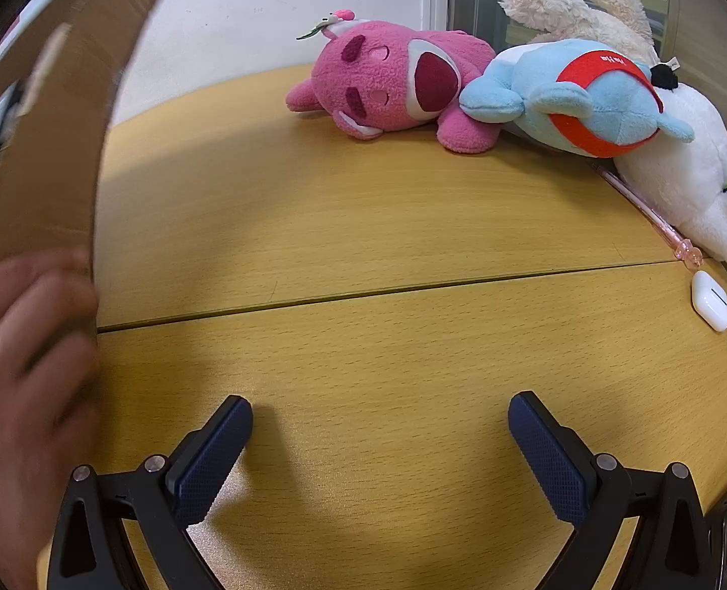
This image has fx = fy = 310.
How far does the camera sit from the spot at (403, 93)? 20.1cm.
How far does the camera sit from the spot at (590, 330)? 12.0cm.
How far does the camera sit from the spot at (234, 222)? 18.4cm.
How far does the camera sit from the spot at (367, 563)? 7.3cm.
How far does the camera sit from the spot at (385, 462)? 9.6cm.
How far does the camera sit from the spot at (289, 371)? 12.0cm.
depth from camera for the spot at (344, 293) 14.3cm.
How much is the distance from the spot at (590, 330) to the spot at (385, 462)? 11.4cm.
